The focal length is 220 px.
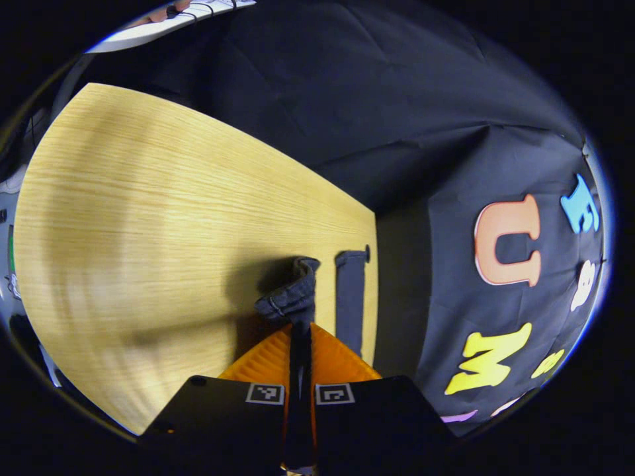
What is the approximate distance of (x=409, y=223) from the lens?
23.14 inches

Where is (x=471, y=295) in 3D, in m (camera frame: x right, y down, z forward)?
(0.461, 0.191, 0.486)

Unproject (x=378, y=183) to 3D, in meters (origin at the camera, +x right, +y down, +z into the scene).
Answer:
(0.198, -0.198, 0.639)

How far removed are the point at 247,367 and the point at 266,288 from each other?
0.408 feet

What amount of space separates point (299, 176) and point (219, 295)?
0.210 m

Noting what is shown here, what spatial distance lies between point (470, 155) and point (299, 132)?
538mm

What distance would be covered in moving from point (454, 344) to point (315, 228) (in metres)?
0.626

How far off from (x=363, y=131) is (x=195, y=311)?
2.088ft

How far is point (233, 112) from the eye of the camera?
1.664ft

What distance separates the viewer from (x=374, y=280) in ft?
2.023

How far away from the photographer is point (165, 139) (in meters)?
0.113

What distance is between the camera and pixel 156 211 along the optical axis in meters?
0.113

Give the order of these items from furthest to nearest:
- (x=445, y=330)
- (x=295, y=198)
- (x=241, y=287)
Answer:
(x=445, y=330), (x=295, y=198), (x=241, y=287)

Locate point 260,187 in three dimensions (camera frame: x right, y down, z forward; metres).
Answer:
(-0.059, -0.061, 0.211)

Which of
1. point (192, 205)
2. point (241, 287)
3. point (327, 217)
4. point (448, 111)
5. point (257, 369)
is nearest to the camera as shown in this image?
point (257, 369)

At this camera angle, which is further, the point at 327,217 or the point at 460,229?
the point at 460,229

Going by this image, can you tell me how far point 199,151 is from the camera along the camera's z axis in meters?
0.143

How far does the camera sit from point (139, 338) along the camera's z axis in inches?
3.34

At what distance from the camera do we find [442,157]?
1.724 feet

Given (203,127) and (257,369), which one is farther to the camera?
(203,127)

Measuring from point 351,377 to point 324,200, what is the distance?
0.309m

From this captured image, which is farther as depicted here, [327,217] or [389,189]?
[389,189]

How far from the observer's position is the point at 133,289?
91 mm
